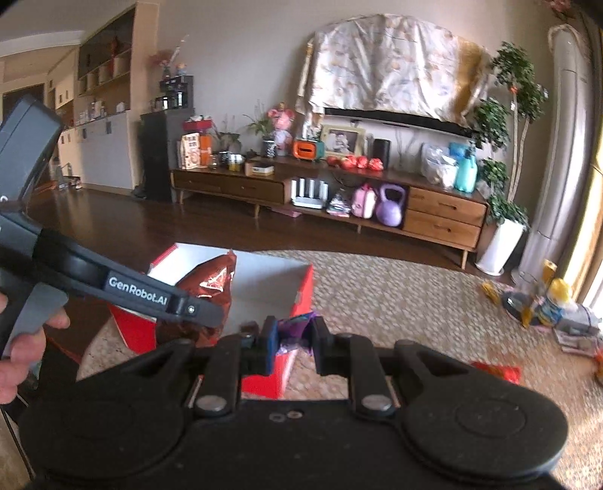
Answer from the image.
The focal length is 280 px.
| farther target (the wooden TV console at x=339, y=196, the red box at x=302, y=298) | The wooden TV console. |
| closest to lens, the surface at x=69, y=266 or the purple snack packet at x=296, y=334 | The surface at x=69, y=266. |
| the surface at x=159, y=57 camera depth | 2.05 m. |
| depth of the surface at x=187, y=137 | 2.19 m. |
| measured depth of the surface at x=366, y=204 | 1.77 m. |
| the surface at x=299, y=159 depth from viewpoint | 1.99 m. |
